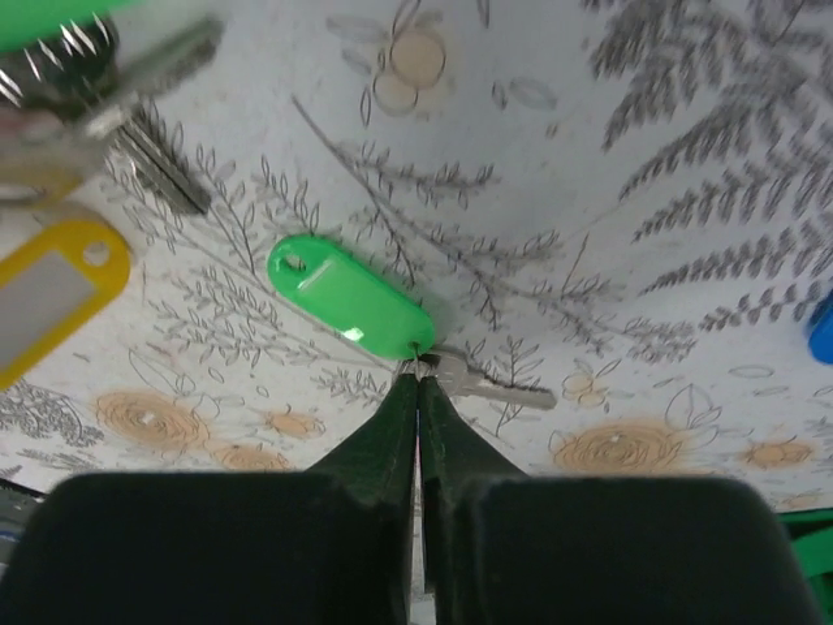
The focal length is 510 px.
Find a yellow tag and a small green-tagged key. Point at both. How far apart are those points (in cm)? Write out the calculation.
Yellow tag: at (59, 279), depth ≈ 11.4 cm
Small green-tagged key: at (310, 270), depth ≈ 12.5 cm
Difference in the image plane ≈ 5.5 cm
Depth difference = 12.5 - 11.4 = 1.1 cm
Straight-line distance = sqrt(difference in the image plane^2 + depth difference^2) = sqrt(5.5^2 + 1.1^2) = 5.6 cm
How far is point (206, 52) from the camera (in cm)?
9.1
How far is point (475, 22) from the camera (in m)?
0.09
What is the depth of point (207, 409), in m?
0.18
